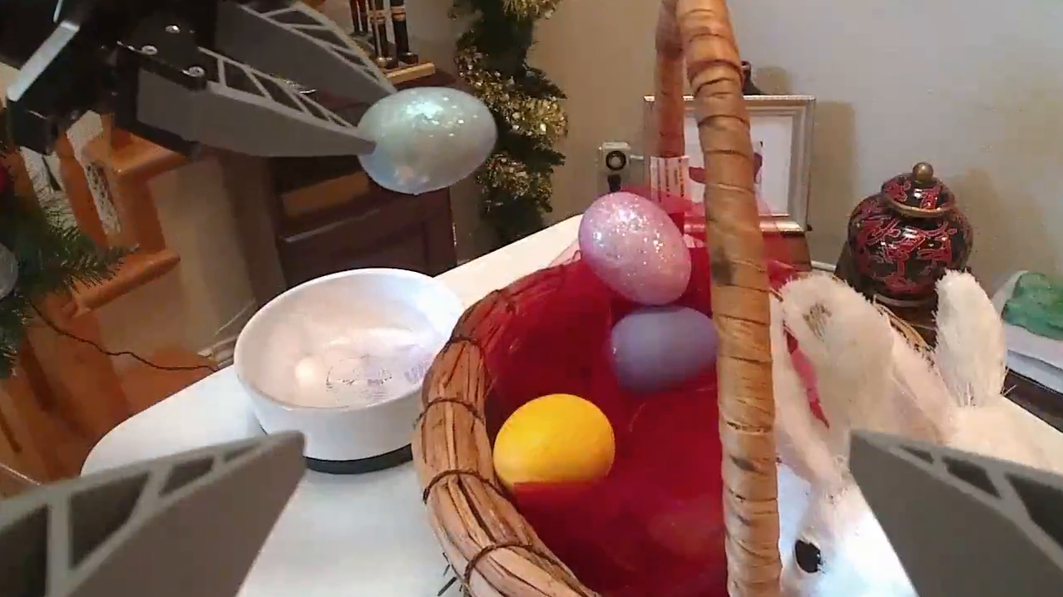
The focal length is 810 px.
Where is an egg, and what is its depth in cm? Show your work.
Location: (551, 441)
Edge pixels: (492, 444), (614, 435)
Apparent span = √((614 − 492)² + (444 − 435)²) = 122 px
Real span ≈ 4.4 cm
Distance from the camera = focal length × real span ÷ apparent span = 810 × 4.4 ÷ 122 = 29.2 cm
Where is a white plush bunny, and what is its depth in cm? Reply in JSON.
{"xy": [847, 584], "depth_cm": 20.6}
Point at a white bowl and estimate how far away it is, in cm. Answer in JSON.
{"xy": [337, 356], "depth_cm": 51.8}
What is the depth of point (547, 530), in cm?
28.6
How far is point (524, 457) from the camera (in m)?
0.282
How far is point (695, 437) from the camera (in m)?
0.318
